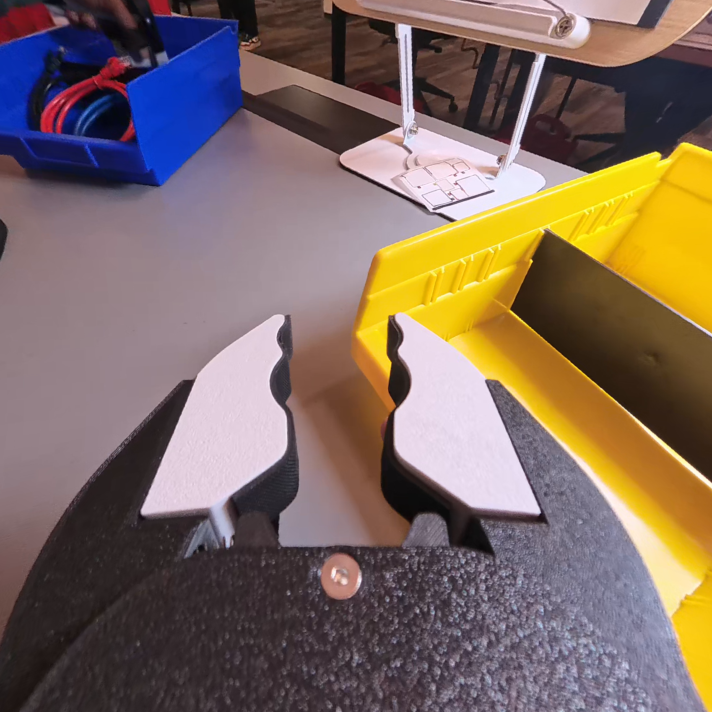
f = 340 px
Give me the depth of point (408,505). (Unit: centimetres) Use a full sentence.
The z-distance from the camera to point (408,505) is 7.5 cm.
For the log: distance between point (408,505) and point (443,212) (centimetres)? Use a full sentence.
The estimated distance from point (443,212) to point (408,505) is 35.9 cm.
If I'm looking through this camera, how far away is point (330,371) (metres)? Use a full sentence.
Relative to the camera, point (330,371) sits at a depth of 0.249 m.
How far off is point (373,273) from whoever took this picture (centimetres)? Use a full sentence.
The estimated depth of point (373,273) from the camera is 17.2 cm.
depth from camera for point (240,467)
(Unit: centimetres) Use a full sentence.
The depth of point (240,467) is 7.0 cm.
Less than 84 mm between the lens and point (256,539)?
yep
